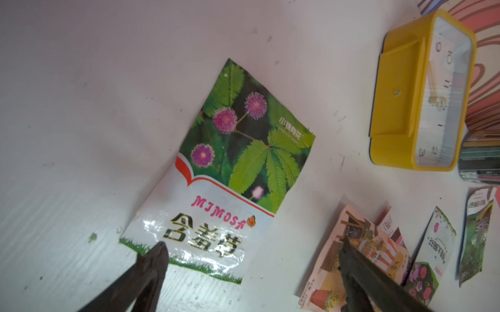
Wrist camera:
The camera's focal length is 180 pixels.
Relative to the end effector, the seed packet at x=209, y=209 falls on the left.
The forward distance from the fingertips along the gripper's pointing direction to the seed packet at x=209, y=209 is 4.4 centimetres.
